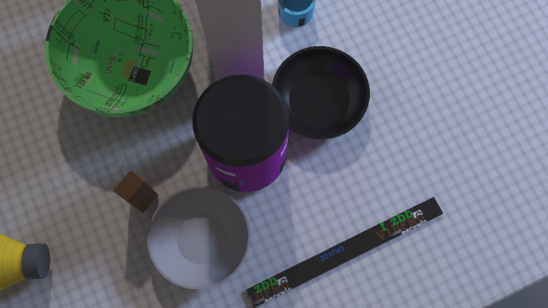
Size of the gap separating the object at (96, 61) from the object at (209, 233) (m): 0.08
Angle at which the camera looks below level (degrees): 76
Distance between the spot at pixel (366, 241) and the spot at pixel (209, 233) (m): 0.14
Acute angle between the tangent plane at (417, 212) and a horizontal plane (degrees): 0
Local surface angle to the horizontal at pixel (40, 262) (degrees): 88
